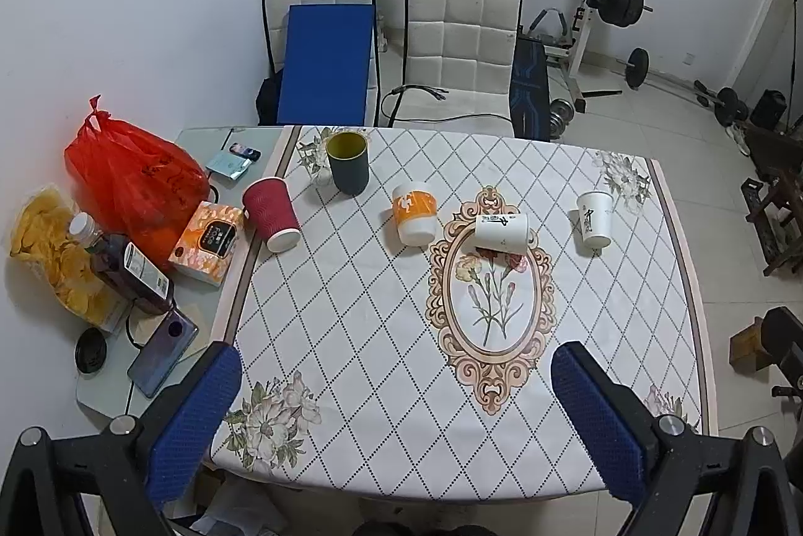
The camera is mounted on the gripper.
If the image's left-right axis were kept as is, which side of the phone would the white paper cup at (503,232) be on: left or right?
Answer: right
Which side edge, left or right, would the orange box at (210,242) leave the frame through if it took the shortest horizontal path out?
Answer: left
Once the picture is rotated 180 degrees, which would have the larger top-origin y pixel value, the bottle at (127,270) or the phone?
Answer: the bottle
Suppose someone at the camera is told the dark green mug is leftward of the phone. Were they told the truth?
Answer: no
If you removed whichever of the bottle at (127,270) or the dark green mug is further left in the image, which would remain?
Answer: the dark green mug
On the horizontal interval spanning the centers of the white paper cup at (503,232) and the red paper cup at (272,214), which end, left or right, is the white paper cup at (503,232) at?
Answer: right
